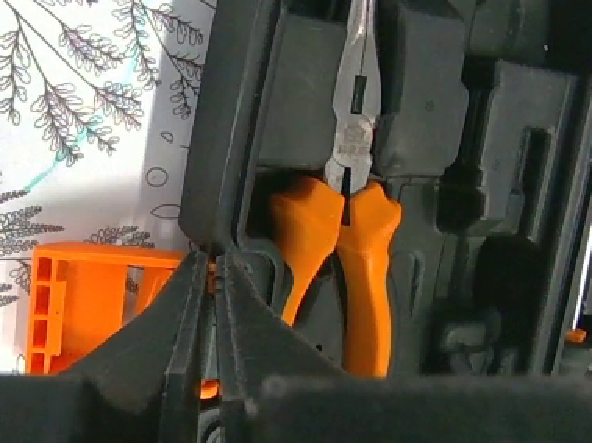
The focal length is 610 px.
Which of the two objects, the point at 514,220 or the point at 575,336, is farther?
the point at 575,336

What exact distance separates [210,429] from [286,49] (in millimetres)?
106

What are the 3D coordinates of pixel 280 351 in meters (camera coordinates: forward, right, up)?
(0.089, -0.002, -0.019)

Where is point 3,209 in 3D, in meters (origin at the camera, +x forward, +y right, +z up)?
(0.146, -0.074, 0.003)

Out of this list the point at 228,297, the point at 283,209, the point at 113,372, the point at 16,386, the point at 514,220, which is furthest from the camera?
the point at 514,220

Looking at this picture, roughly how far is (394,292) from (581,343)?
10.0 cm

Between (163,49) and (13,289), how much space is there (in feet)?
0.248

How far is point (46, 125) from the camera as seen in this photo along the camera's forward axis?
0.483ft

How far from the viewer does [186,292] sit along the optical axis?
0.373 ft

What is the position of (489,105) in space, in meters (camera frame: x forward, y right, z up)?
(0.203, 0.062, 0.038)

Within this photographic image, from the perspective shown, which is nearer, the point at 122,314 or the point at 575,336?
the point at 122,314

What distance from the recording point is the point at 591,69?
8.69 inches

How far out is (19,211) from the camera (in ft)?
0.487

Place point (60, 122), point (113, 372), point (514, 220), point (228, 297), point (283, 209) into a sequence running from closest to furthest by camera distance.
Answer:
point (113, 372) → point (228, 297) → point (60, 122) → point (283, 209) → point (514, 220)

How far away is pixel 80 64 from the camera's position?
14.8 cm

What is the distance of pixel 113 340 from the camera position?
90 millimetres

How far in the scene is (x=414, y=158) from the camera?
0.611 ft

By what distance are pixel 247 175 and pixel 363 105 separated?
46mm

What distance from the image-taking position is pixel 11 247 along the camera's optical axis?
0.150m

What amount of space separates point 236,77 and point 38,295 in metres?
0.074

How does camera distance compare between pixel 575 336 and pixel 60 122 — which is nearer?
pixel 60 122

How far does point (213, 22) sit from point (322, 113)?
38mm

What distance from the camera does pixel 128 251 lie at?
15.8cm
